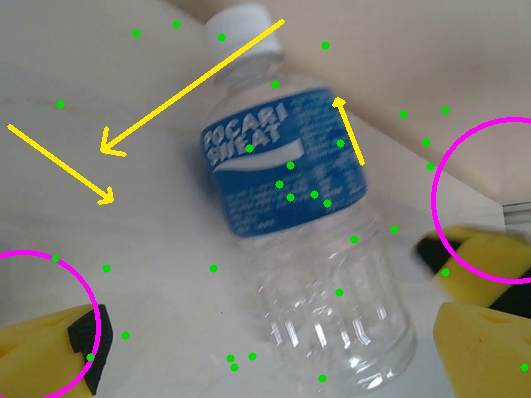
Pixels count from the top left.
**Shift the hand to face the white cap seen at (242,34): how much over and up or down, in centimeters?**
1.2cm left / 7.5cm up

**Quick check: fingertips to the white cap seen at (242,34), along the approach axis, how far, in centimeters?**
approximately 7.3cm

